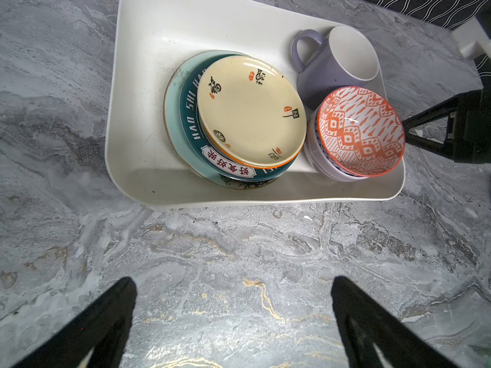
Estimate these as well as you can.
- the cream plate located at (251,111) left/right of gripper: right
- the lavender mug located at (337,64) lateral displacement from the jaws: right 14.0 cm
- fingertips to the lavender mug located at (337,64) along approach axis: 24.5 cm
- Wrist camera up/down from the tool axis toward the cream plate located at (251,111): up
- Vertical direction from the tool axis to the lavender mug located at (337,64) in wrist view: up
